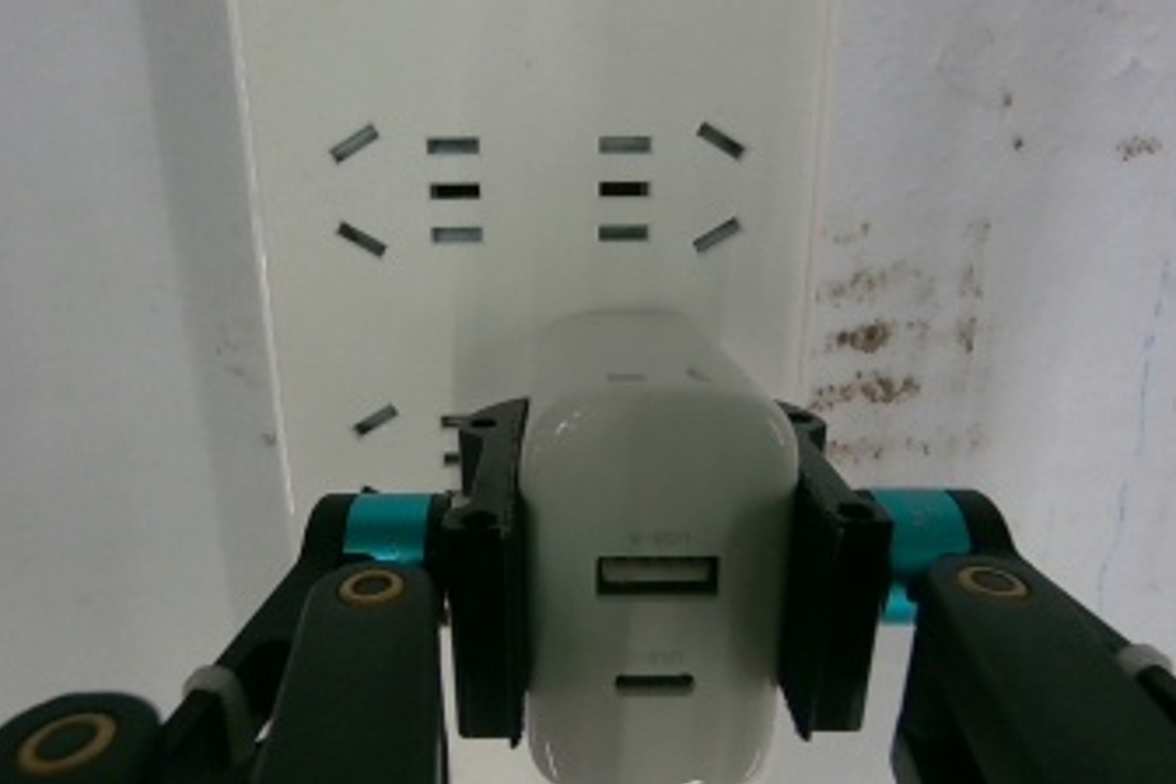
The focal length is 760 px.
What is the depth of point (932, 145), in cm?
13.9
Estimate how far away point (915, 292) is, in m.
0.15
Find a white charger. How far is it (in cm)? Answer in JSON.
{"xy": [656, 449], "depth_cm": 8.0}
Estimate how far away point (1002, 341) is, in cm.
15.0
